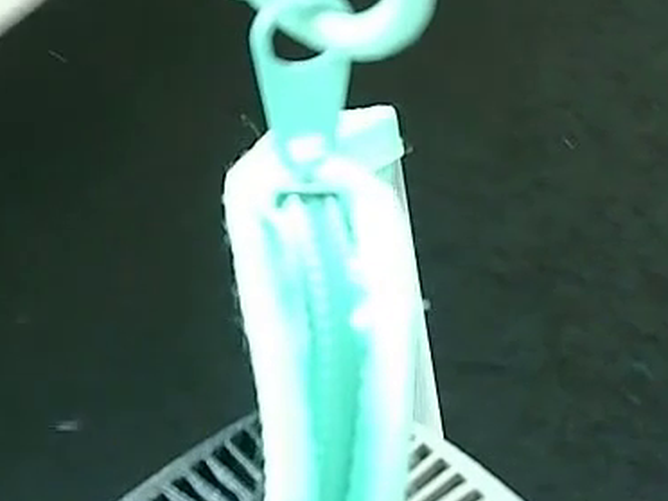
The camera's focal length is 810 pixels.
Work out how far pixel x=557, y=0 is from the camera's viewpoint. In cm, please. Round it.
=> The distance between the lens and pixel x=557, y=0 is 33 centimetres.
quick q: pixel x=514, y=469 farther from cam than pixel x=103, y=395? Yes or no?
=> no
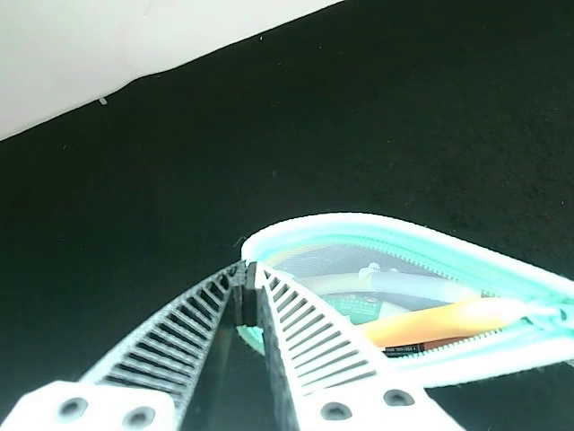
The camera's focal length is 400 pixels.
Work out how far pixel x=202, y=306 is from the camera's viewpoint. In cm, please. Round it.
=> The distance between the lens and pixel x=202, y=306 is 11 centimetres.
